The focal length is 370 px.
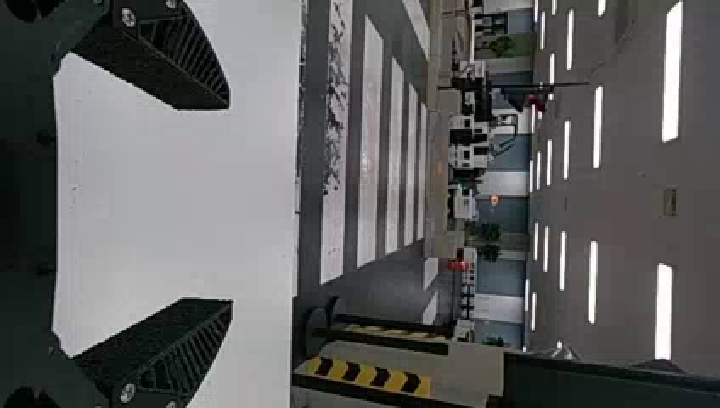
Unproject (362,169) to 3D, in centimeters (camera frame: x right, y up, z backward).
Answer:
(-2.9, 29.9, -332.1)

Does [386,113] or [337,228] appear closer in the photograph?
[337,228]

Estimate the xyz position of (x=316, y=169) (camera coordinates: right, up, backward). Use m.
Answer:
(-0.325, 0.221, -2.451)

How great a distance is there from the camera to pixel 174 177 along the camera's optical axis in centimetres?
42.2

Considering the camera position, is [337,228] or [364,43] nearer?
[337,228]

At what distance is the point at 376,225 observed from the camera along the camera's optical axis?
3.761 m

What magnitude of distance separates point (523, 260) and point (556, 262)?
494.2 cm

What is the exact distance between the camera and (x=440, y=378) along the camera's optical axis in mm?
2343

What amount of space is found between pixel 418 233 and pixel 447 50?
4.214 meters

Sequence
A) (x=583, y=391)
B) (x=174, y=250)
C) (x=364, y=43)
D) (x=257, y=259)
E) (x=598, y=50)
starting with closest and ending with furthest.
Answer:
(x=174, y=250), (x=257, y=259), (x=583, y=391), (x=364, y=43), (x=598, y=50)

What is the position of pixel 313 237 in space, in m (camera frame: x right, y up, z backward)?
(-0.348, -0.230, -2.449)

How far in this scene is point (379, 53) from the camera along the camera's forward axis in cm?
368.4

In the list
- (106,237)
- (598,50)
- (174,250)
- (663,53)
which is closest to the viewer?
(106,237)

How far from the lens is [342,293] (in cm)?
297.7

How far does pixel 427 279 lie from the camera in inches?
276.49

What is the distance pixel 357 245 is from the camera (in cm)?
326.0

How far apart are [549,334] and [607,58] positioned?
21.507 feet

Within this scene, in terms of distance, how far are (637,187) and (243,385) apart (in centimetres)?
489.3

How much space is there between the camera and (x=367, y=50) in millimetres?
3343

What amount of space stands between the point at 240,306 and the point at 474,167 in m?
9.679

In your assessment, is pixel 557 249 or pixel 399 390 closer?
pixel 399 390

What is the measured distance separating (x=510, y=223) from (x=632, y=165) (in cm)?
956.7

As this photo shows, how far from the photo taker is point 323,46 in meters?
2.481
